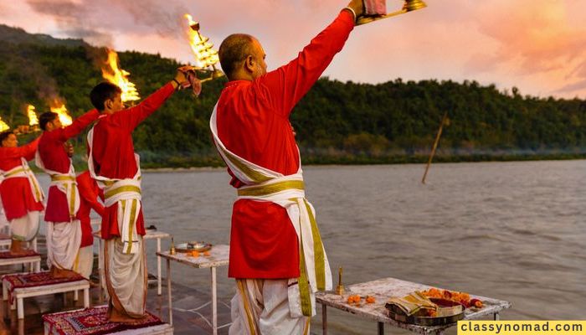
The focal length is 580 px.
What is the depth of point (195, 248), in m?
5.678
